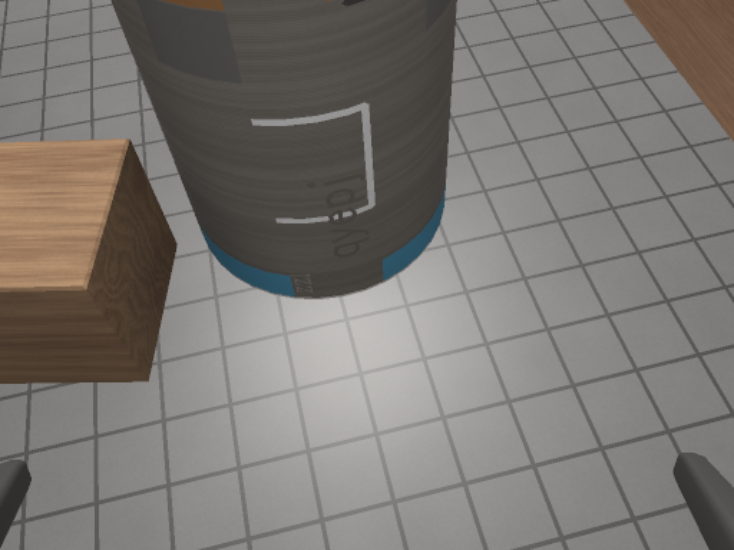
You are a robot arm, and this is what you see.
Going by the picture from the wrist, should the gripper shift up or shift down to point at the can seen at (303,131)? -> Up.
What is the forward (approach-axis) distance from the jaw tips to the can seen at (303,131)? In mm, please. No need to be exact. -> 69 mm.
Robot, is the point at (331,320) under 250 mm from your finger tips? (yes/no) -> Yes.
Lateral offset direction of the point at (278,195) relative to the TCP: left or right? -> Left.
